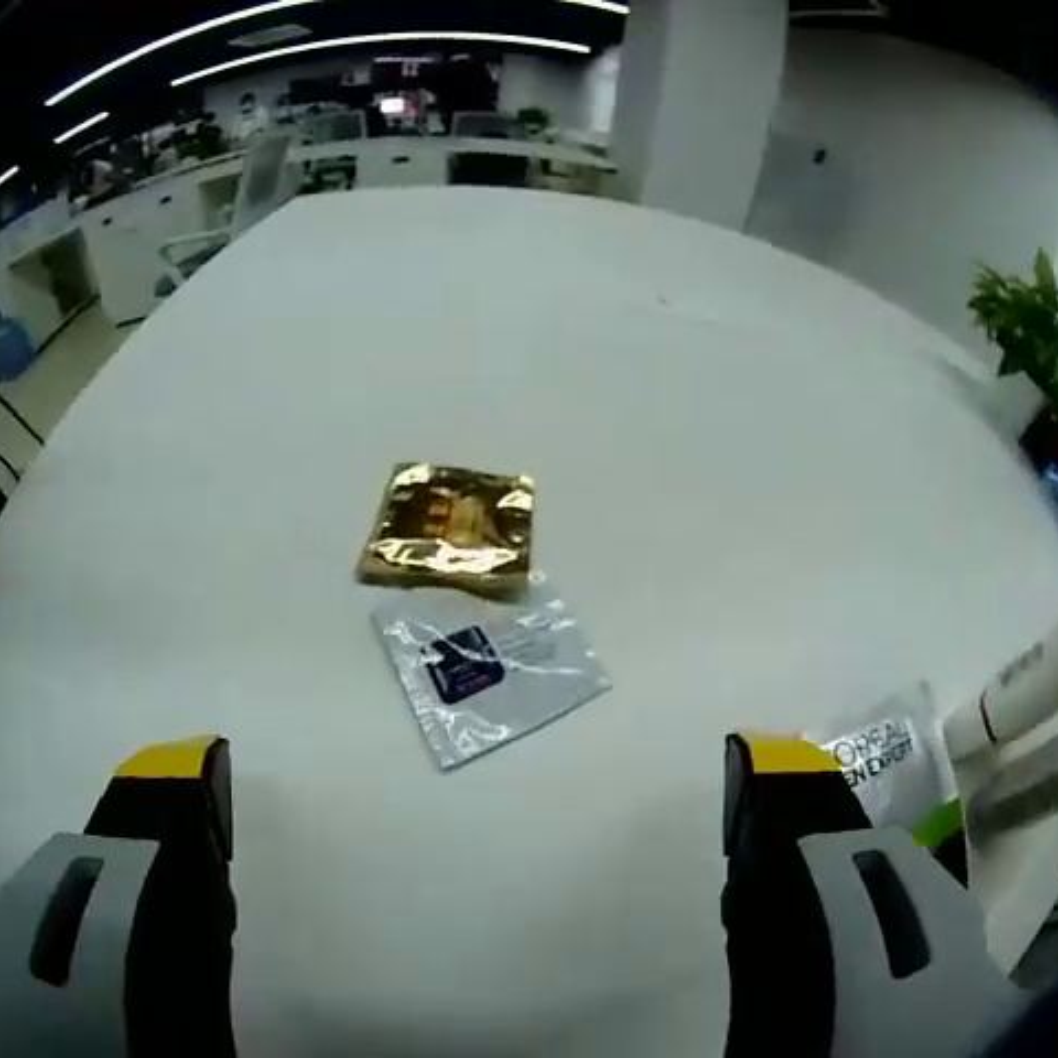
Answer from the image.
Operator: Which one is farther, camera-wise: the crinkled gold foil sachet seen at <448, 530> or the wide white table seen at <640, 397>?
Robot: The wide white table.
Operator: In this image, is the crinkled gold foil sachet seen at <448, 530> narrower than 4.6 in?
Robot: Yes.
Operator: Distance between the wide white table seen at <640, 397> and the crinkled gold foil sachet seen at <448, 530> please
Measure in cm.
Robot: Roughly 15.0 cm.
